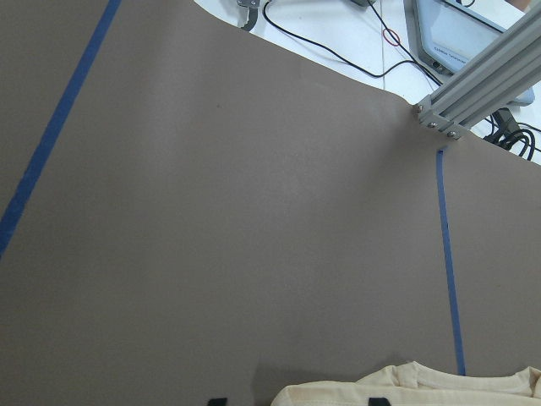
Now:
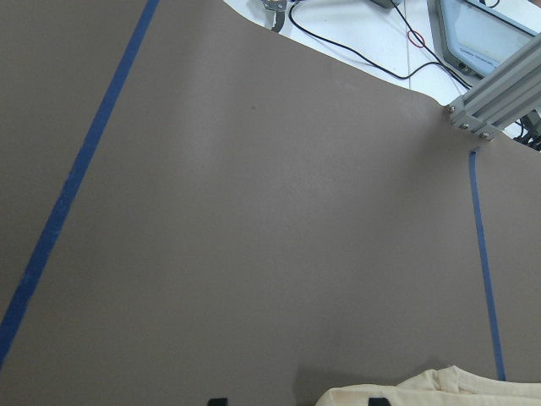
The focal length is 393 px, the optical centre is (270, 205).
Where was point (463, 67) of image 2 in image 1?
[438, 65]
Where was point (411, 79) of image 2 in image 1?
[385, 78]
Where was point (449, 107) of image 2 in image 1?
[417, 106]
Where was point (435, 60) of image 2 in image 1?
[410, 58]
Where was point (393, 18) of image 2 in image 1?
[369, 16]
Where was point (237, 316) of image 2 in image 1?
[196, 315]
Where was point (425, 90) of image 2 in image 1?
[396, 88]
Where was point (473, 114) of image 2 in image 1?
[440, 113]
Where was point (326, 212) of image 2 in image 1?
[291, 211]
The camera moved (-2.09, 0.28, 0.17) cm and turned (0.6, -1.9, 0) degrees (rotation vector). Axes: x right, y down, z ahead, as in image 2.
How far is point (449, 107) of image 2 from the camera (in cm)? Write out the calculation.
In image 1: (417, 106)
Lens distortion: small
Corrected for the turn = (417, 106) rotated by (-0.6, 1.9, 0) degrees = (432, 109)
Parallax in x = 432 - 449 = -17 px
Pixels from centre = 432 - 270 = 162 px
Depth = (focal length * move right - pixels from centre * move ahead) / parallax = (393 * (-2.09) - 162 * 0.17) / (-17) = (-821.37 - 27.54) / (-17) = -848.91 / (-17) = 49.9 cm
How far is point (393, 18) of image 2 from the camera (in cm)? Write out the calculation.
In image 1: (369, 16)
Lens distortion: small
Corrected for the turn = (369, 16) rotated by (-0.6, 1.9, 0) degrees = (382, 19)
Parallax in x = 382 - 393 = -11 px
Pixels from centre = 382 - 270 = 112 px
Depth = (focal length * move right - pixels from centre * move ahead) / parallax = (393 * (-2.09) - 112 * 0.17) / (-11) = (-821.37 - 19.04) / (-11) = -840.41 / (-11) = 76.4 cm
